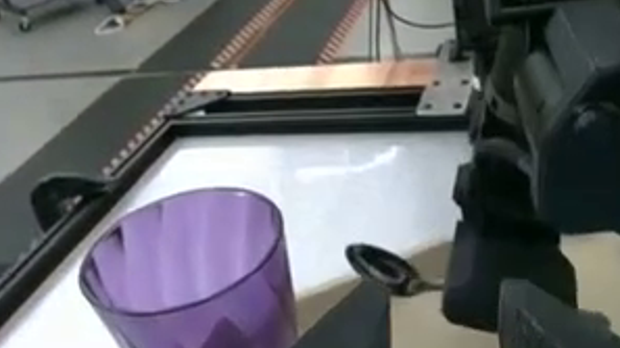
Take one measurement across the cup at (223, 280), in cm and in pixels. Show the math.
Physical span ≈ 8.1 cm
Edge pixels: (120, 344), (285, 242)
Apparent span = √((285 − 120)² + (344 − 242)²) = 194 px
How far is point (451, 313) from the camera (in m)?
0.31
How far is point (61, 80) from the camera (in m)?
3.27
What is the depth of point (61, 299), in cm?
54.8
